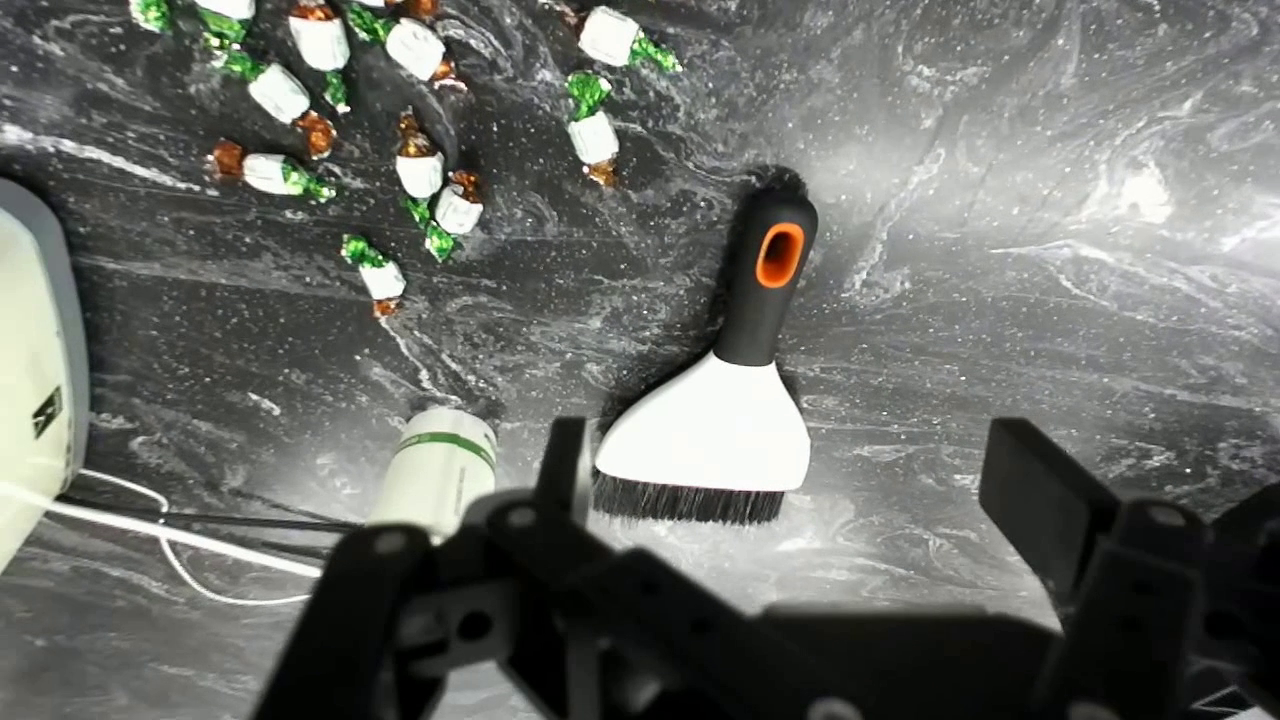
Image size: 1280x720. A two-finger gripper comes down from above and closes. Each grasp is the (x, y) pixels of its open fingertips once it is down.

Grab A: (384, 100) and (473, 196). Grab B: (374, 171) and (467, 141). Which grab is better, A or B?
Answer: B

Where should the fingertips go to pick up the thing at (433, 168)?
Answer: [[397, 189], [448, 128]]

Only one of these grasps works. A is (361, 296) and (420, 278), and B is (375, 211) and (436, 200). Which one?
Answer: A

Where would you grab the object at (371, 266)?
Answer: [[349, 276], [419, 271]]

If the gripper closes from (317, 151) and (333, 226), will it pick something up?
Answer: No

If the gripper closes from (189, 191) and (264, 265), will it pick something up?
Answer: No

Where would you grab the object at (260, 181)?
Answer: [[255, 126], [274, 200]]

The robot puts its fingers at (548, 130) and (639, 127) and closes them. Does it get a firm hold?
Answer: Yes

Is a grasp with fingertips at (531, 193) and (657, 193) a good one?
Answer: No

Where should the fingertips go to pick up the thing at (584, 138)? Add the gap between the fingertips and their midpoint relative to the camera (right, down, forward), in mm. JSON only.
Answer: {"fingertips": [[548, 130], [638, 122]], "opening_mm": 43, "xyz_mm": [-25, -112, 349]}

